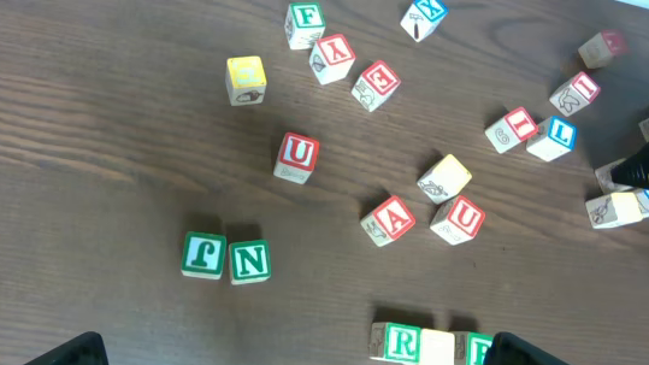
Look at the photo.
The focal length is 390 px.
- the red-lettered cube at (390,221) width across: 40 mm.
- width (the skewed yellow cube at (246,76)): 34 mm.
